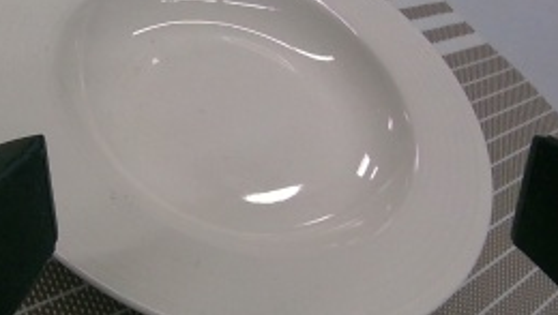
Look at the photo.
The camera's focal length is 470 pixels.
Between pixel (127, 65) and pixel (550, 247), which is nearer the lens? Pixel (550, 247)
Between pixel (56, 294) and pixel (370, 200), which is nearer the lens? Pixel (56, 294)
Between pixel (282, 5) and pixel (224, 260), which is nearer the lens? Pixel (224, 260)
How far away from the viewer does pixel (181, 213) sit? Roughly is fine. 16 cm
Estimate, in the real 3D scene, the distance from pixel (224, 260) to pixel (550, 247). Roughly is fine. 9 cm
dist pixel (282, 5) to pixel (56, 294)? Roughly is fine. 17 cm
